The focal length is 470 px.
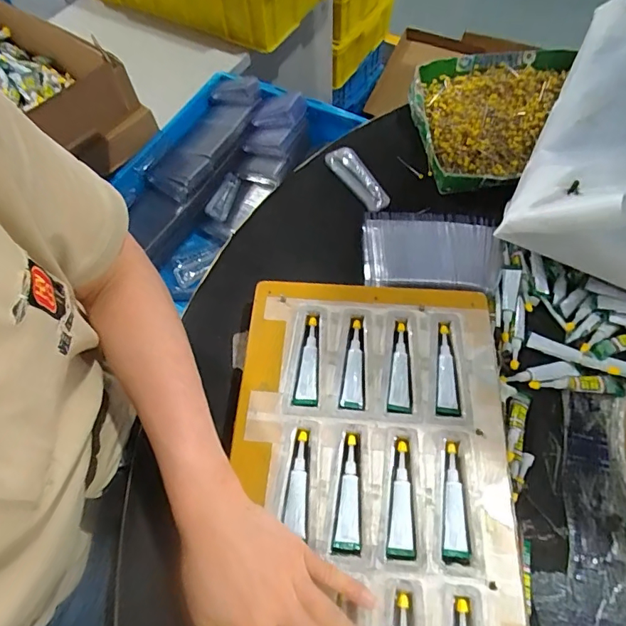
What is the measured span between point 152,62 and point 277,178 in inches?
23.80

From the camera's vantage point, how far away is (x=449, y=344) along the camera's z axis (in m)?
0.438

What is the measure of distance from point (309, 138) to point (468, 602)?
0.777 metres

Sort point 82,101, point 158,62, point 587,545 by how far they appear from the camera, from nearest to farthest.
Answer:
point 587,545 → point 82,101 → point 158,62

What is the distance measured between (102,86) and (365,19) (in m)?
0.989

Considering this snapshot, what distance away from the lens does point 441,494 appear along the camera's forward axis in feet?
1.228

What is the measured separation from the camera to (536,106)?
63.0cm

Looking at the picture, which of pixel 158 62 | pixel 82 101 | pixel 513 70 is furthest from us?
pixel 158 62

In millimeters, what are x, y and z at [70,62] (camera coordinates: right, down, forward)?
(-370, -382, 709)

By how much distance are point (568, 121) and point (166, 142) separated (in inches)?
27.13

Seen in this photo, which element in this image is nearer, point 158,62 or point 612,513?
point 612,513

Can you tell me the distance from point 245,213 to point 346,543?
2.173 feet

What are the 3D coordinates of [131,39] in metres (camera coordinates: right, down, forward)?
(-0.462, -0.695, 1.184)

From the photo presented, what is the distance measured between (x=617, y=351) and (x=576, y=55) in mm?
438

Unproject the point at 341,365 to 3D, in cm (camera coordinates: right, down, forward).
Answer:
(2.6, 4.9, 42.7)

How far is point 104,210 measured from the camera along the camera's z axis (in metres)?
0.324

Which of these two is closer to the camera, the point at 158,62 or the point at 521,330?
the point at 521,330

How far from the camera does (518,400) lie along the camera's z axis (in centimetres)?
43.5

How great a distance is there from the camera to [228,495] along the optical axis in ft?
1.126

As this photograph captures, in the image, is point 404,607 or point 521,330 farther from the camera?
point 521,330

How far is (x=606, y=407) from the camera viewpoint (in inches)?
17.34

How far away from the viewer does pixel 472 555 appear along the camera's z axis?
0.352m

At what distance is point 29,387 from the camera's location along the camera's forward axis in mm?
239
